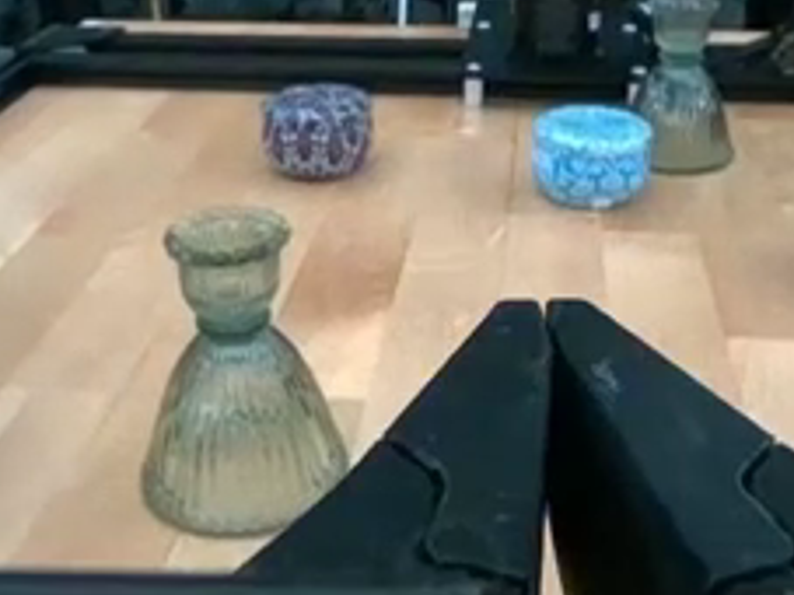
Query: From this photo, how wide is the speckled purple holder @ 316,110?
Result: It measures about 5.8 cm.
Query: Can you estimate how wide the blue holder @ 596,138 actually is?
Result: Looks like 6.0 cm.
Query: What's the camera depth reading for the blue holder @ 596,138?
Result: Its depth is about 59.2 cm.
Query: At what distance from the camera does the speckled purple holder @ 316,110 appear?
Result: I'd say 63.1 cm.
